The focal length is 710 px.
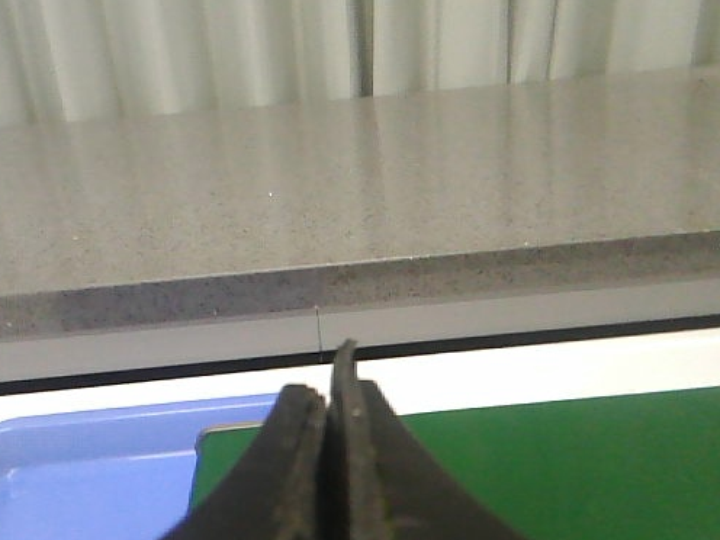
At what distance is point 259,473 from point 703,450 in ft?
1.236

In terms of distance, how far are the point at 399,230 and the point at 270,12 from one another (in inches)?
24.22

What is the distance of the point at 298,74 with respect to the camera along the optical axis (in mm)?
1175

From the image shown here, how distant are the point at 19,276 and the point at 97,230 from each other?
0.106 metres

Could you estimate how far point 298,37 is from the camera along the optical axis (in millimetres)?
1148

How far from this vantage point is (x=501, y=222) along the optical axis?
0.646 m

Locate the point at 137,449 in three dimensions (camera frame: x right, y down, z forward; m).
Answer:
(-0.164, 0.132, 0.521)

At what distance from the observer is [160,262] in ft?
2.010

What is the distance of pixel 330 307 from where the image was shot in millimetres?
607

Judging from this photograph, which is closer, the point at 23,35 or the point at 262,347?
the point at 262,347

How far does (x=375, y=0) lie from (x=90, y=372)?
76.7cm

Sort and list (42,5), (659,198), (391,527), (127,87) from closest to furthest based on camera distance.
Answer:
1. (391,527)
2. (659,198)
3. (42,5)
4. (127,87)

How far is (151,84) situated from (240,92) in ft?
0.466

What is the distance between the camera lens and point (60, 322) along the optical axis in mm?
588

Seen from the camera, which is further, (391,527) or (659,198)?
(659,198)

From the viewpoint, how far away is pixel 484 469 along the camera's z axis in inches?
15.47

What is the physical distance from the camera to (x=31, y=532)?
1.510 ft

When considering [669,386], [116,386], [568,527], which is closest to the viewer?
[568,527]

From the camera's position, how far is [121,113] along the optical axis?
1.156 metres

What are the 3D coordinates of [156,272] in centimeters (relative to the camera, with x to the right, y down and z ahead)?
(-17.1, 0.2, 59.1)

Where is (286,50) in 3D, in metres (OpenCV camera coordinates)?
(-0.119, -0.356, 1.148)

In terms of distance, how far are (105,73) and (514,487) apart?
3.230ft

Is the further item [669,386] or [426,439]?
[669,386]
